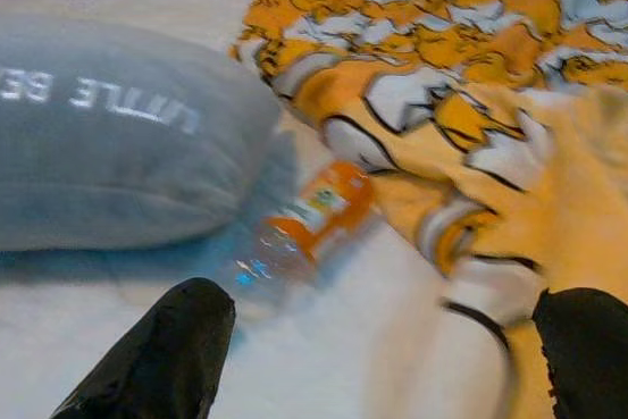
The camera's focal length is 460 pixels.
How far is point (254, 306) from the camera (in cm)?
33.5
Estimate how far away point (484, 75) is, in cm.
56.4
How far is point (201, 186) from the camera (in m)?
0.27
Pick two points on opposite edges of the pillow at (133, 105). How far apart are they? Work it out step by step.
True size: about 16.5 cm
Edges: (133, 28), (133, 246)
Apparent size = 246 - 28 = 218 px
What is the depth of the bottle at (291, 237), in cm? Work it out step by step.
True size: about 4.7 cm
Edges: (269, 218), (318, 260)
Apparent size = sqrt((318 - 269)^2 + (260 - 218)^2) = 65 px
Depth = focal length * true size / apparent size = 460 * 4.7 / 65 = 33.3 cm
